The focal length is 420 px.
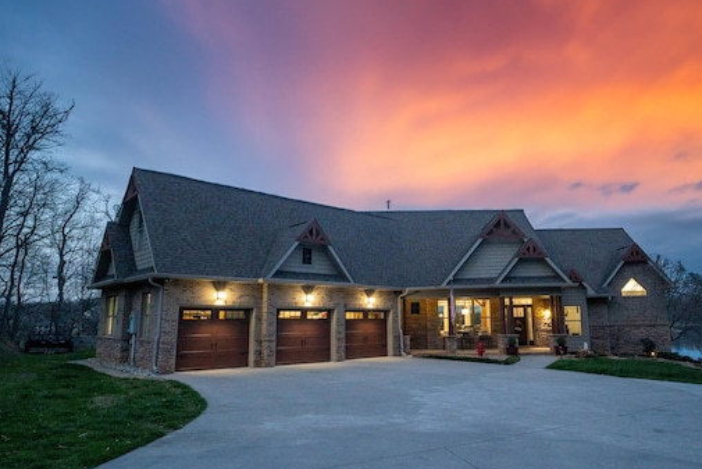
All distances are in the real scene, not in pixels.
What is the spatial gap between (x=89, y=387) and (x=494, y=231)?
62.0 ft

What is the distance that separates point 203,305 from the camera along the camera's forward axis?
1721cm

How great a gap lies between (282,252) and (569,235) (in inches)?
802

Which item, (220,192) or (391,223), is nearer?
(220,192)

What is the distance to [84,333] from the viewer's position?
4310cm

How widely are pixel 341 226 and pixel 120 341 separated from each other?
1221cm

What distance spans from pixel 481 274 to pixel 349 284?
24.9 ft

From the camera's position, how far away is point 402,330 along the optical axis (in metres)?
24.0

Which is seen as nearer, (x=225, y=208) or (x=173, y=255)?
(x=173, y=255)

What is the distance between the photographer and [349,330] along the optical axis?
70.1 ft

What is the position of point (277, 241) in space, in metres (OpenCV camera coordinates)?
(-3.43, 0.34, 20.25)

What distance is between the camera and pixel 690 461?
534cm

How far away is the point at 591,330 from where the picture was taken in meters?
24.8

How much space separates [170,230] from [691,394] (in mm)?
18210

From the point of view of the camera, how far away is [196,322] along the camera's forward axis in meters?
17.2

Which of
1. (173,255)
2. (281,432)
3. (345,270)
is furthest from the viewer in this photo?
(345,270)

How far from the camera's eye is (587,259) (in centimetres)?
2660

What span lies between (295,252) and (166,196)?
6.09m

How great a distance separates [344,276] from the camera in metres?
20.6

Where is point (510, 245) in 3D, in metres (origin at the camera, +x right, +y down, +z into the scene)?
(8.81, 0.62, 22.82)

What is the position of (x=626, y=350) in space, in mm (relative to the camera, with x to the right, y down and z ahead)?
(16445, 6893, 24283)

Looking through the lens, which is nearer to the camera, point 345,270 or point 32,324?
point 345,270

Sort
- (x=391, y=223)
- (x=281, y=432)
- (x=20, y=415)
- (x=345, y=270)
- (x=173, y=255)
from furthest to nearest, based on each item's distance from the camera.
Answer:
(x=391, y=223), (x=345, y=270), (x=173, y=255), (x=20, y=415), (x=281, y=432)
